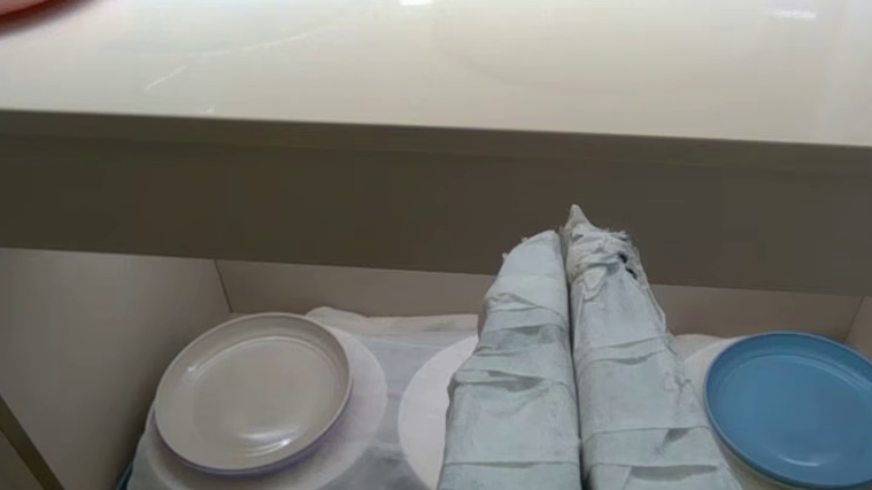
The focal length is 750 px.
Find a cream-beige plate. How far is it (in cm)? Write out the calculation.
Location: (257, 380)
Edges: (186, 460), (321, 325)
Size in pixels = √((321 − 186)² + (460 − 325)²) = 191 px
True size ≈ 18.6 cm
Distance = focal length × true size ÷ size in pixels = 750 × 18.6 ÷ 191 = 73.0 cm
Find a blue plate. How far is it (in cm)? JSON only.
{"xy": [809, 411], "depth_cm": 73.9}
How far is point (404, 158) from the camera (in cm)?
36.9
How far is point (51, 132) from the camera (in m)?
0.375
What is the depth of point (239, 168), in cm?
38.2
